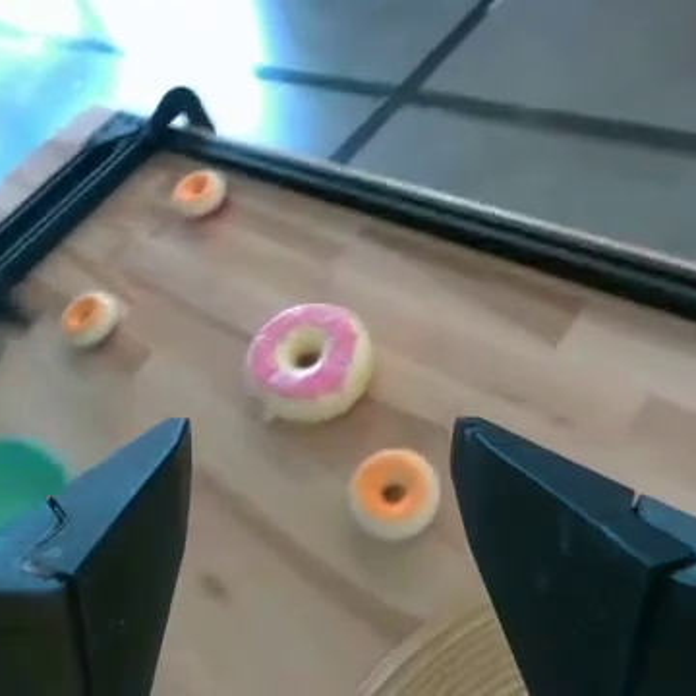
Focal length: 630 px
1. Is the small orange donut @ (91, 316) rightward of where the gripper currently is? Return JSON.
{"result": false}
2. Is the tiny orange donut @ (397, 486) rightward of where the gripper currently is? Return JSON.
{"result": true}
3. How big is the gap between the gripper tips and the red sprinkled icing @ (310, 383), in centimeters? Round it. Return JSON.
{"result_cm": 27}
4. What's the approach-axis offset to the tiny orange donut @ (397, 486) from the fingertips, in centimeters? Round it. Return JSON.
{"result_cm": 19}
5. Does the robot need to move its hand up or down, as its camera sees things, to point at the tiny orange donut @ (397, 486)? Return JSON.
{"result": "down"}
